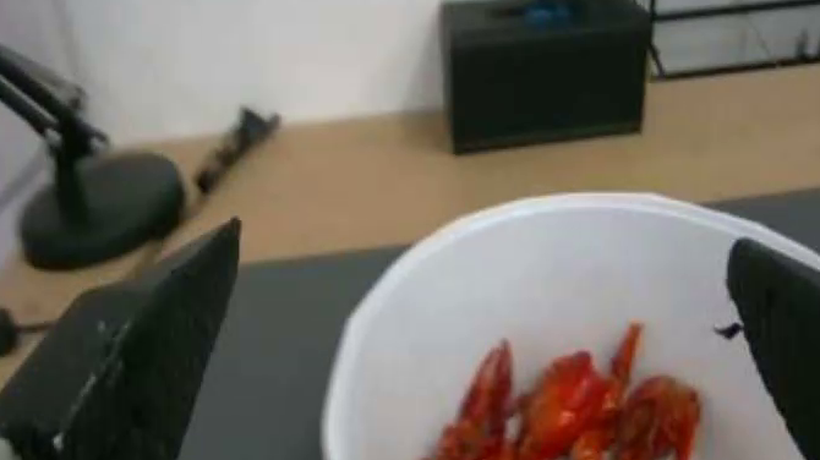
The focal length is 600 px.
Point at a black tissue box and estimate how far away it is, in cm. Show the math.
Location: (540, 67)
Edges: (444, 78), (647, 58)
Span in pixels = sqrt((647 - 444)**2 + (78 - 58)**2) = 204 px
Real span ~ 20.4 cm
Depth = focal length * real span / span in pixels = 600 * 20.4 / 204 = 60.0 cm
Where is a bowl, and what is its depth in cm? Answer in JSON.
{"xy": [552, 275], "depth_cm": 33.4}
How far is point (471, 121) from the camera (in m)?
0.608
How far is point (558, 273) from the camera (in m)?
0.334
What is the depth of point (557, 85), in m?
0.600
